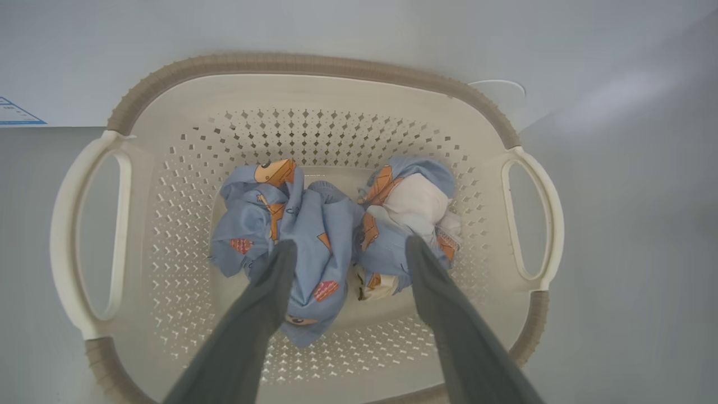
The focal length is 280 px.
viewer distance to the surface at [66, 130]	10.5 in
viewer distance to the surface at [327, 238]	8.6 in
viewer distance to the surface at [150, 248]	7.2 in
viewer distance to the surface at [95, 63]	7.1 in
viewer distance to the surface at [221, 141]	9.3 in
